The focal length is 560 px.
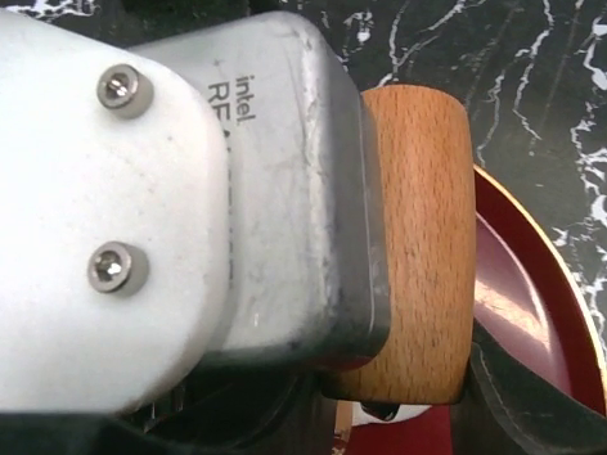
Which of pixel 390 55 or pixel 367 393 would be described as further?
pixel 390 55

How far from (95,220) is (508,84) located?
0.272 m

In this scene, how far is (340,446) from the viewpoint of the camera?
25.7 cm

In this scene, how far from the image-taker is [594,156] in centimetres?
27.1

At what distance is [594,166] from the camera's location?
27.0cm

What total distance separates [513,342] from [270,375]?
0.191 m

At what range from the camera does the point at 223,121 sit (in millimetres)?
66

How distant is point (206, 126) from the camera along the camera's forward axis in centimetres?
6.3

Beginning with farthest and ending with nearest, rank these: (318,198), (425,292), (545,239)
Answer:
(545,239) > (425,292) > (318,198)

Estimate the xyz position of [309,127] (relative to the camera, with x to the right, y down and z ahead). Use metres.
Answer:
(0.001, -0.011, 0.062)

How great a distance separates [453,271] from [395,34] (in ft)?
0.757

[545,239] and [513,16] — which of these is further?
[513,16]

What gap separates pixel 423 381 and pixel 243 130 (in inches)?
2.64

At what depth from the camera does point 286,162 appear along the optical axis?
62 millimetres

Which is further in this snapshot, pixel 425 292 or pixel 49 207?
pixel 425 292

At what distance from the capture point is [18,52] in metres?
0.075

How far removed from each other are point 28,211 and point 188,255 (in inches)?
0.83

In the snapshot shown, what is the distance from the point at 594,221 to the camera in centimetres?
26.3

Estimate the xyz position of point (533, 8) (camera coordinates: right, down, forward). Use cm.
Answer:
(12.8, -12.3, 29.7)

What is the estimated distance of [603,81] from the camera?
0.916 feet

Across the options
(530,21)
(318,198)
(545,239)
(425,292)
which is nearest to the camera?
(318,198)

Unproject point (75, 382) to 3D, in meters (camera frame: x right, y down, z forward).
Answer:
(-0.024, 0.017, 0.064)
